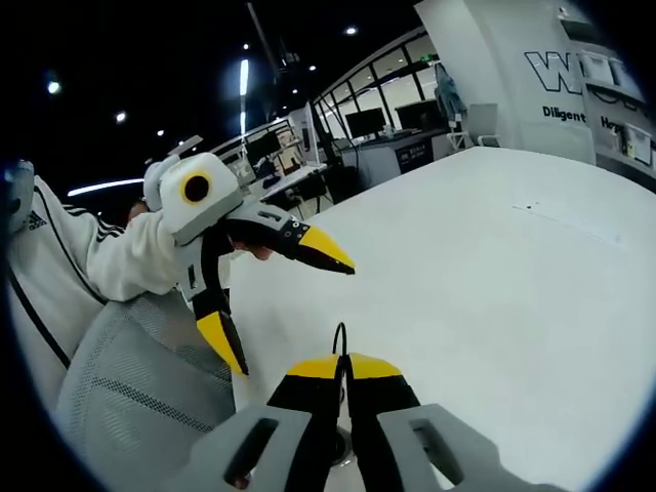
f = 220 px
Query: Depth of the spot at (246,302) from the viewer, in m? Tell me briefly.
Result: The spot at (246,302) lies at roughly 0.37 m from the camera.
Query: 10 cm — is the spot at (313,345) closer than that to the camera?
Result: No.
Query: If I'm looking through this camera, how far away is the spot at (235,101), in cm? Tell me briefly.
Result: Measured from the camera, the spot at (235,101) is 322 cm away.
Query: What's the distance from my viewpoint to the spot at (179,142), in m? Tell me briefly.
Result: From the lens, the spot at (179,142) is about 3.39 m away.
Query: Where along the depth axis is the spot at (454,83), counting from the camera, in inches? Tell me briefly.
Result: The distance from the camera to the spot at (454,83) is 62 in.
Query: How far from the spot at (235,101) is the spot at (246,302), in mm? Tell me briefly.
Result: The spot at (235,101) lies at a distance from the spot at (246,302) of about 4637 mm.
